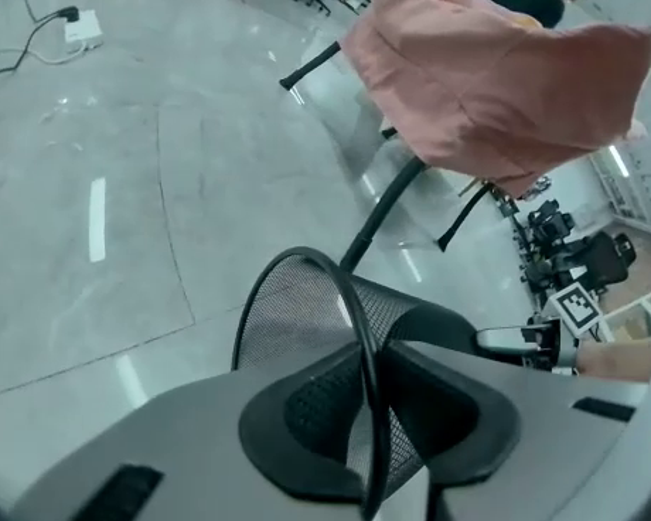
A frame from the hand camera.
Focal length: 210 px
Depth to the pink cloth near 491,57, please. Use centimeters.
14.2 cm or so.
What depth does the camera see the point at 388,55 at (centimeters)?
27.6 cm.
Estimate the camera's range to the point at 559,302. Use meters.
The point at 559,302 sits about 0.173 m away.
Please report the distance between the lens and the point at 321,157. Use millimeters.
About 526 mm from the camera.
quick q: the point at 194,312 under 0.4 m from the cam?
yep
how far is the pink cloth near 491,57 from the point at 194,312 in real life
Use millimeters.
That's roughly 489 mm.
